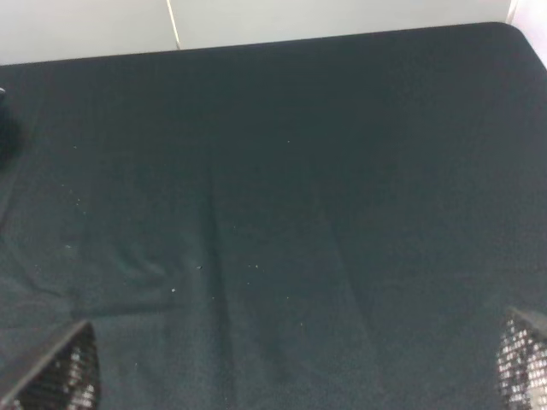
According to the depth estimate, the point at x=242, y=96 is 59 centimetres from the camera.
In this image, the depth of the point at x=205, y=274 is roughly 44 centimetres.
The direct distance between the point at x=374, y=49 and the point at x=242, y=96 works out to 18 centimetres.
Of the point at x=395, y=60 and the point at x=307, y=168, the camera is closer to the point at x=307, y=168.
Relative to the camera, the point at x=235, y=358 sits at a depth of 39 centimetres.
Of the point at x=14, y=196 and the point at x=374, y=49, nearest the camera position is the point at x=14, y=196.
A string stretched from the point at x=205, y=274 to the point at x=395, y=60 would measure 36 centimetres.
